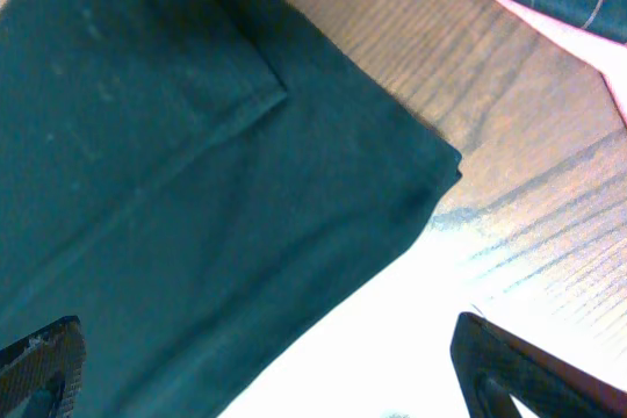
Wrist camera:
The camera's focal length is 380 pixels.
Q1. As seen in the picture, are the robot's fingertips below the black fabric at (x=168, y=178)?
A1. Yes.

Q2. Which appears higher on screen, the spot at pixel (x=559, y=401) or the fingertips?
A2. The fingertips.

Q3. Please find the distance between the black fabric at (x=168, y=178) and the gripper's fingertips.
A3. 172 mm.

